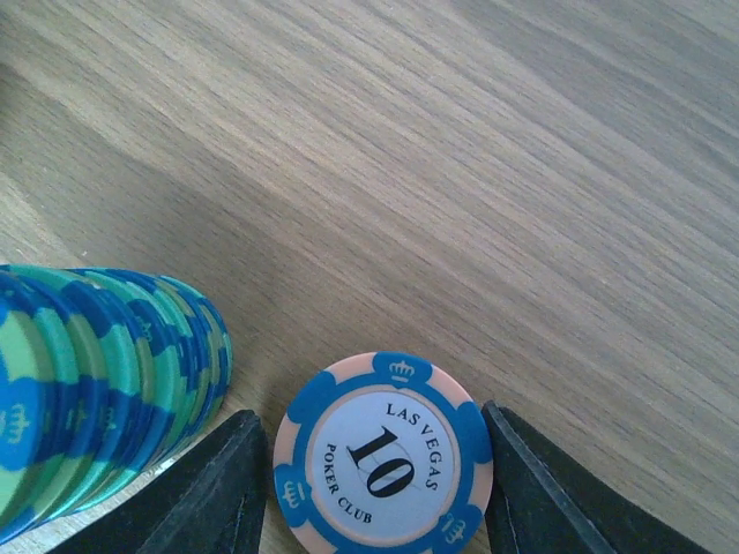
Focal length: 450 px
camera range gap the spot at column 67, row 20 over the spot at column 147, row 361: 4 cm.
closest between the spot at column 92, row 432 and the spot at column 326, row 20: The spot at column 92, row 432.
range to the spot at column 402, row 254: 10 cm.
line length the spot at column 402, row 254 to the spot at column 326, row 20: 6 cm.
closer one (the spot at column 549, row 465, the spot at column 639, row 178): The spot at column 549, row 465.
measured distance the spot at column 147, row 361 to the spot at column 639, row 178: 11 cm.
